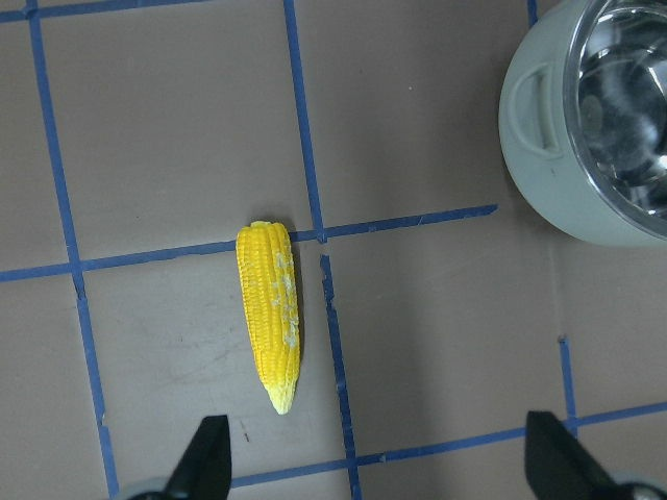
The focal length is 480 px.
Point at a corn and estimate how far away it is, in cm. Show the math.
Pixel: (265, 259)
Edges: (261, 222), (282, 414)
Size in the image = √((282 - 261)² + (414 - 222)²) = 193 px
Physical size ≈ 18.5 cm
Depth = focal length · physical size / size in the image = 480 · 18.5 / 193 = 46.0 cm
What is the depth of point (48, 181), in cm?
46.1
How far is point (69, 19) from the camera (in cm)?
45.4
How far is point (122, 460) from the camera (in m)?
0.48
